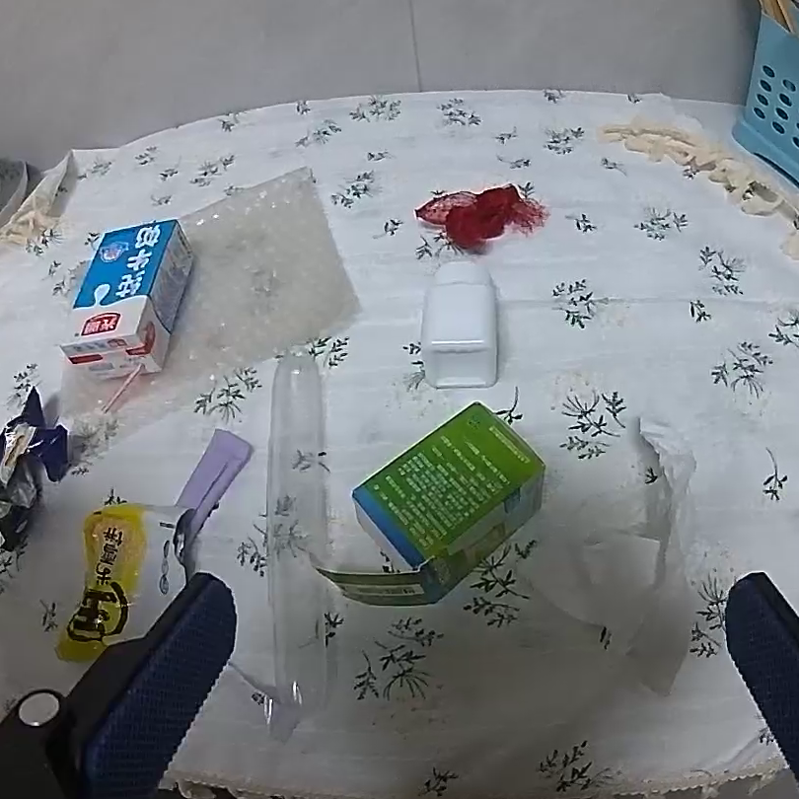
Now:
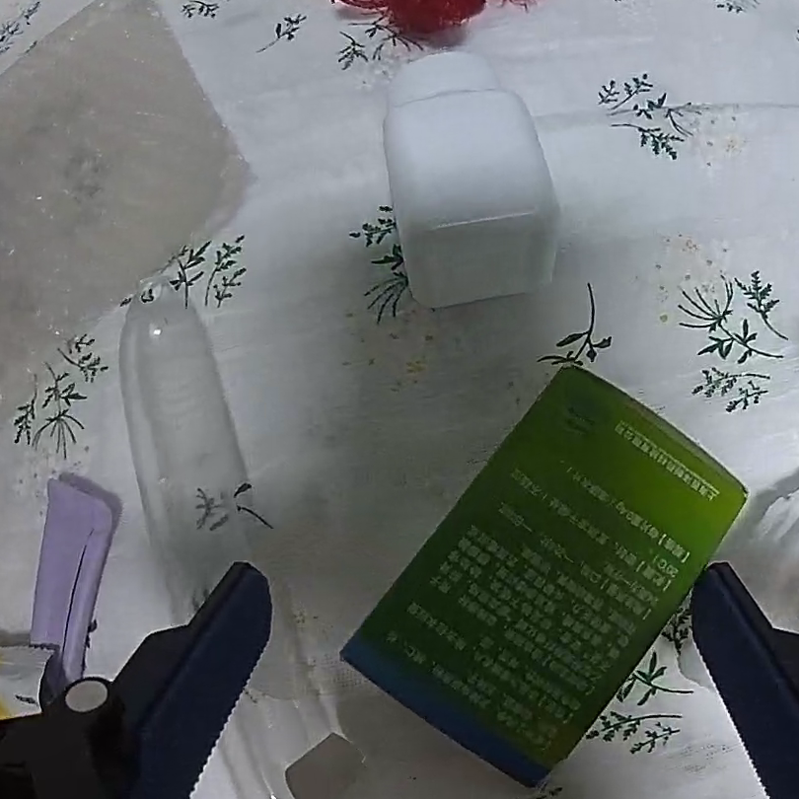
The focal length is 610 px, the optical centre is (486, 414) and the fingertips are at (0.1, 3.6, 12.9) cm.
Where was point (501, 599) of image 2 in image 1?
[424, 482]
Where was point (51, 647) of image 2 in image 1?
[187, 508]
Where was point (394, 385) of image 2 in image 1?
[408, 419]
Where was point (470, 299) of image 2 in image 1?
[453, 385]
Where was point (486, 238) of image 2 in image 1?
[463, 356]
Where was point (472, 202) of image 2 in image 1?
[456, 335]
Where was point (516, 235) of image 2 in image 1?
[479, 357]
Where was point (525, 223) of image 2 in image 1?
[483, 351]
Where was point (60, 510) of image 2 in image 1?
[216, 447]
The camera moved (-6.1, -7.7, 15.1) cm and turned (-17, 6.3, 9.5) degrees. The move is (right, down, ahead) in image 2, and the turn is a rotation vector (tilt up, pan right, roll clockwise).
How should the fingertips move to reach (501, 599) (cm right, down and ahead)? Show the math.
Same point in image 1: (424, 482)
Lens distortion: small
With the camera's turn undone = (424, 482) rotated by (17, -6.3, -9.5) degrees = (351, 315)
Disparity in y = 315 - 599 = -284 px
Pixels from centre = 315 - 414 = -99 px
Depth = (focal length × move down - pixels from centre × move ahead) / disparity = (610 × (-7.7) - (-99) × 15.1) / (-284) = (-4697 - (-1494.9)) / (-284) = -3202.1 / (-284) = 11.3 cm
Right of the camera = (x - centre x) × depth / focal length = (501 - 486) × 11.3 / 610 = 0.3 cm
Down from the camera = (y - centre y) × depth / focal length = (599 - 414) × 11.3 / 610 = 3.4 cm
Offset = (right, down, depth) - fingertips = (0.3, 3.4, 11.3) - (0.1, 3.6, 12.9) = (0.2, -0.2, -1.6) cm
Between the fingers? yes
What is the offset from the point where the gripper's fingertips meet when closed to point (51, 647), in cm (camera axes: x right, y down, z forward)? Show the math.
Same point in image 1: (187, 508)
Lens distortion: too large to triangulate
Depth ≈ 14.0 cm
Right of the camera ≈ -13.2 cm
Down from the camera ≈ 7.1 cm
Offset = (right, down, depth) - fingertips = (-13.2, 7.1, 14.0) - (0.1, 3.6, 12.9) = (-13.3, 3.5, 1.1) cm
Between the fingers? no
